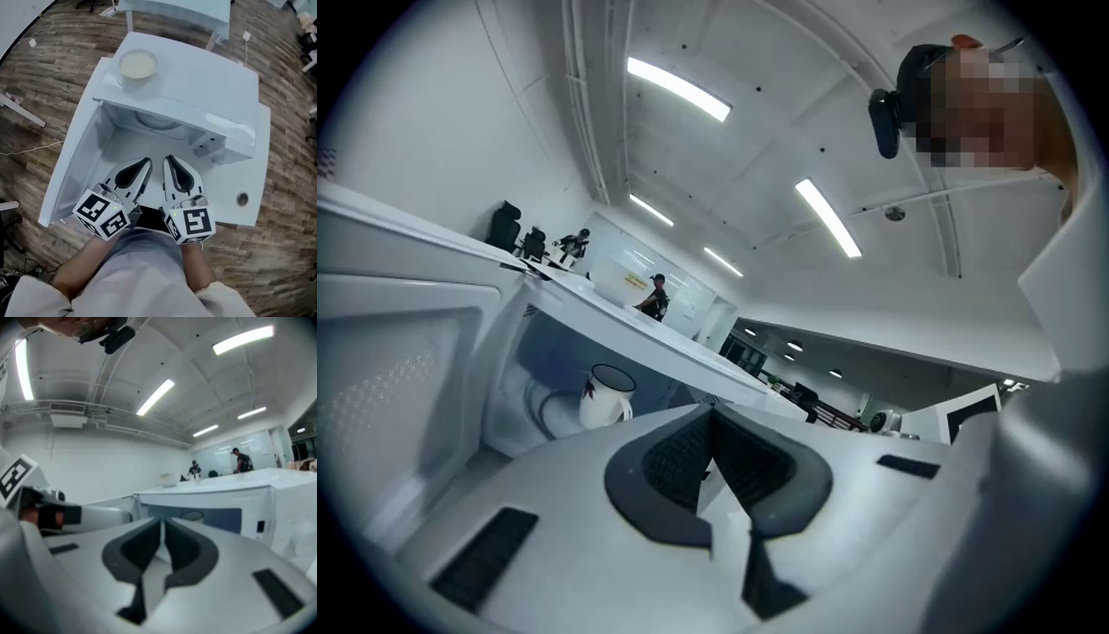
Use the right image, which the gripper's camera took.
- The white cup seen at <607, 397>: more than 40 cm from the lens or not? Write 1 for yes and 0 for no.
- 0
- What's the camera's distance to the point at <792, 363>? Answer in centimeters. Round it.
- 535 cm.
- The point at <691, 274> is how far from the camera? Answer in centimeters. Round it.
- 537 cm.
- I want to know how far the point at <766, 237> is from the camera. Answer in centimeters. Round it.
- 412 cm.
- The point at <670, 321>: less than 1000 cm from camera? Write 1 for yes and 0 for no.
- 1
